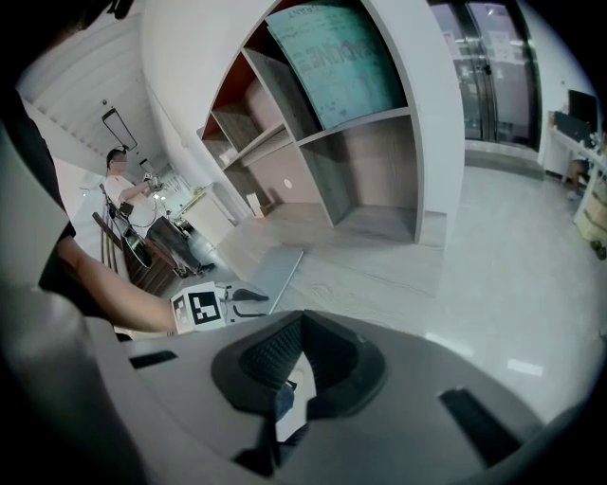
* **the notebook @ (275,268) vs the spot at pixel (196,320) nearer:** The spot at pixel (196,320)
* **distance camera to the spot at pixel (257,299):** 33.3 cm
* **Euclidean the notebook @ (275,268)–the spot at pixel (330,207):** 25.7 cm
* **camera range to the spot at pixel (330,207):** 43.5 cm
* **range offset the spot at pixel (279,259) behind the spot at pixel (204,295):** 26.2 cm
